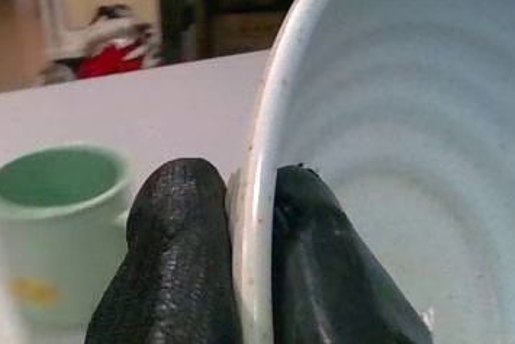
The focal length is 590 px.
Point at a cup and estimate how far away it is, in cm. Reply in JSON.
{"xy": [57, 227], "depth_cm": 29.6}
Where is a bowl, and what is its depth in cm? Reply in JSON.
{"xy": [475, 198], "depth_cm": 14.5}
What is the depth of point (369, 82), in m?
0.128
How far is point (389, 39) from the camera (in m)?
0.125
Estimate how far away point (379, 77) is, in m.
0.129
